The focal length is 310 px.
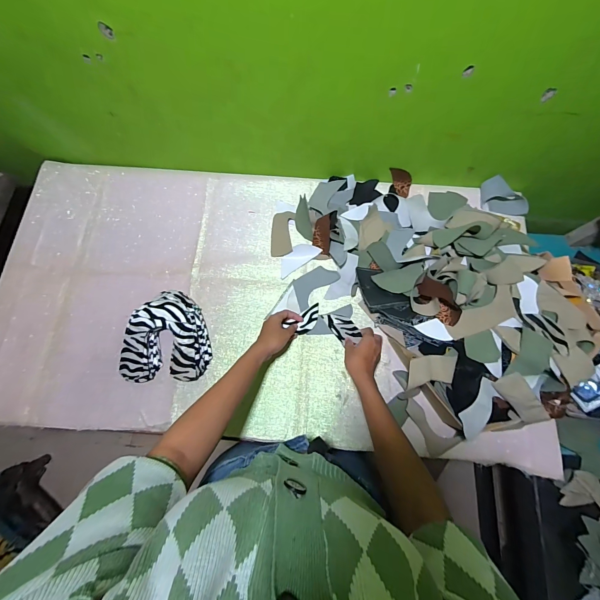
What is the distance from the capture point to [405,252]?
678 millimetres

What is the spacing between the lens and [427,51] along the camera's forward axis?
1.430 ft

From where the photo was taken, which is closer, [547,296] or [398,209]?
[547,296]

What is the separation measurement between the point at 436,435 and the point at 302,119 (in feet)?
2.25

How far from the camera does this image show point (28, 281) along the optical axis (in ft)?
2.37

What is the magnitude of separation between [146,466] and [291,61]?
59.5 centimetres

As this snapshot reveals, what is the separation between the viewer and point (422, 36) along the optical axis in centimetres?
41.7

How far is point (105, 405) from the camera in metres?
0.64

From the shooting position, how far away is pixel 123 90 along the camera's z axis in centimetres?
55.6

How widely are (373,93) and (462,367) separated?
0.52 m

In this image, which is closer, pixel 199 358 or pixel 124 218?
pixel 199 358

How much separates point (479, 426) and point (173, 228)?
74.8 centimetres

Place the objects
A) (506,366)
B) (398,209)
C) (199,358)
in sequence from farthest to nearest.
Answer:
(398,209) > (199,358) > (506,366)

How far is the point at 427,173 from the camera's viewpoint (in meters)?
0.72

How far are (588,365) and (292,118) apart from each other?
28.10 inches

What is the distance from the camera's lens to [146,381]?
2.146 feet

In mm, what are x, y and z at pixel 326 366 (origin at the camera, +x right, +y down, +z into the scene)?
(56, 136, 669)

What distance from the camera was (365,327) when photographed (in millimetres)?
646

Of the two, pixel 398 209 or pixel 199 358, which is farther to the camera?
pixel 398 209

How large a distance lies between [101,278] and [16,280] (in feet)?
0.61

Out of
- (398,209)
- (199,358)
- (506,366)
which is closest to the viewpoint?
(506,366)

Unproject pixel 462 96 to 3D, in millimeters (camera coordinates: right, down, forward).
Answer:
(280, -353, 501)

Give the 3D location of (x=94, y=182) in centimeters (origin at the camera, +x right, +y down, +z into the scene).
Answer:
(-51.9, -30.1, 76.9)
